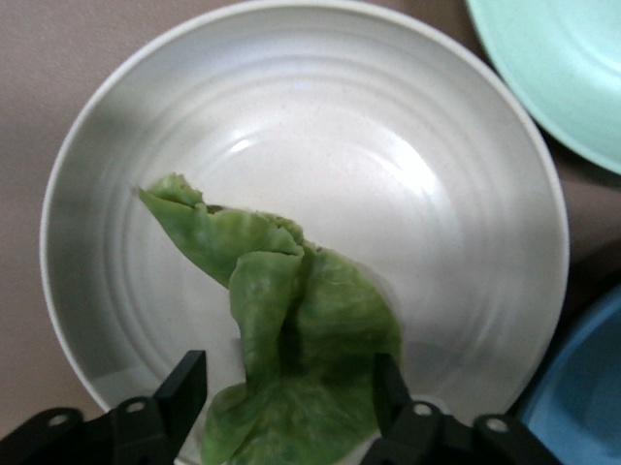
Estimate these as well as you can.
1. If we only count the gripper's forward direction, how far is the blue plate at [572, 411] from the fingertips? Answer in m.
0.009 metres
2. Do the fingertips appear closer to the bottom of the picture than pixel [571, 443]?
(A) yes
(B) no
(B)
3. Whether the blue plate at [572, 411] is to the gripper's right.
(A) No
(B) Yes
(B)
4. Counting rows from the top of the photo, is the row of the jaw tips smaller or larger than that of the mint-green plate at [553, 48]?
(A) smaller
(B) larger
(B)
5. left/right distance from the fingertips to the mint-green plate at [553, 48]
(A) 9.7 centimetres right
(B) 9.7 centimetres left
(A)
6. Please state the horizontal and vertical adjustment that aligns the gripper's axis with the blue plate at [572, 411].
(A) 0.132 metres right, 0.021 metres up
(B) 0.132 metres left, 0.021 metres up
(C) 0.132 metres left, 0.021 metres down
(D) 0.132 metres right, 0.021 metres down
(D)
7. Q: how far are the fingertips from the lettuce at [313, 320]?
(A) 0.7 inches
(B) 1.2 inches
(B)
